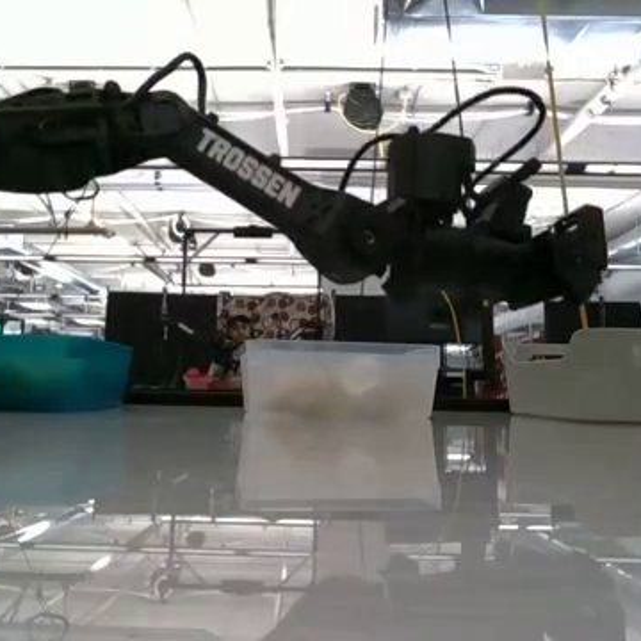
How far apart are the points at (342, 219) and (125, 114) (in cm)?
18.2
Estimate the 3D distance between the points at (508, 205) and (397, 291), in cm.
13.2
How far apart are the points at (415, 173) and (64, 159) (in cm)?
28.2
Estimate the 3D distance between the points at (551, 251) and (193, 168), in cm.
30.4
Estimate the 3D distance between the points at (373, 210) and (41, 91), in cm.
26.0
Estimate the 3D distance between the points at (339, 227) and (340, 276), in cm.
5.5
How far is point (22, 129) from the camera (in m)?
0.403
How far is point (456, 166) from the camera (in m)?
0.499
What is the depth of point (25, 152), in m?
0.408
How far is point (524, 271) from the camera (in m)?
0.510
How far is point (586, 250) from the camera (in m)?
0.451
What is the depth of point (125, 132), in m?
0.428
